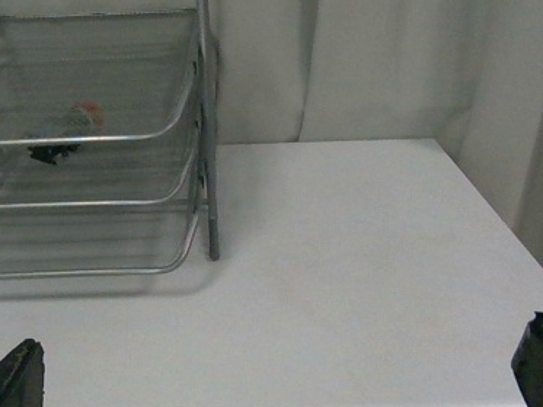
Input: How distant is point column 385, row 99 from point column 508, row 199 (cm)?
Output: It comes to 20.8 cm.
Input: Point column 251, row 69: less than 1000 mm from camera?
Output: Yes.
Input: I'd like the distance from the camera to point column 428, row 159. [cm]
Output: 78.0 cm or so.
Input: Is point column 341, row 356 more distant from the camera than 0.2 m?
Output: Yes.
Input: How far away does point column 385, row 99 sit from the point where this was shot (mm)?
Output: Roughly 791 mm from the viewpoint.
